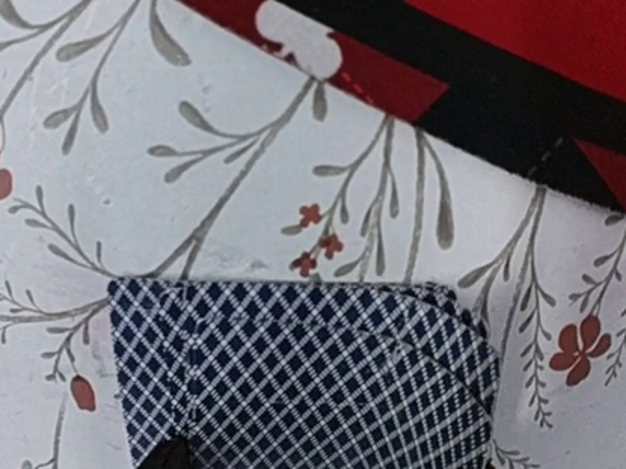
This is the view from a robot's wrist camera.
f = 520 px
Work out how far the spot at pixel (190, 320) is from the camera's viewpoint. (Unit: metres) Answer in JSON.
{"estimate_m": 0.09}

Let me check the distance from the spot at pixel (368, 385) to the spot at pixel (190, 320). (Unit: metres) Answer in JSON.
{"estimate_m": 0.03}

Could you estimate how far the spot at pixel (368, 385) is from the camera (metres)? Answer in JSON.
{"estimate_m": 0.09}

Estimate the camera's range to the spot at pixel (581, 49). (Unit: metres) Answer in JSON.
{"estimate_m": 0.08}

